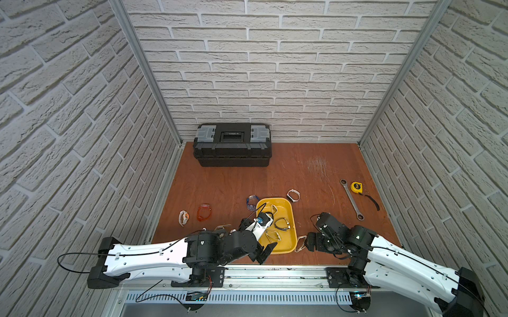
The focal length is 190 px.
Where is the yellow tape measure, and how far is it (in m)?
(357, 187), 0.995 m
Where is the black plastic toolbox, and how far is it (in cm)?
(216, 145), 97.8 cm
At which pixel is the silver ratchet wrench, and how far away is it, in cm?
(343, 182), 104.0 cm
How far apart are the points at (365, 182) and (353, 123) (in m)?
0.37
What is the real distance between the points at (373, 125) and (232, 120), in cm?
83.2
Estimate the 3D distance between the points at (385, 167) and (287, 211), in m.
0.60
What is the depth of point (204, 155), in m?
1.01
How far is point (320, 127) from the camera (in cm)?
119.9
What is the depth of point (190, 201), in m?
0.97
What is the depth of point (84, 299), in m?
0.61
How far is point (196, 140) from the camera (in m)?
0.99
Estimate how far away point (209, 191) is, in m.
1.00
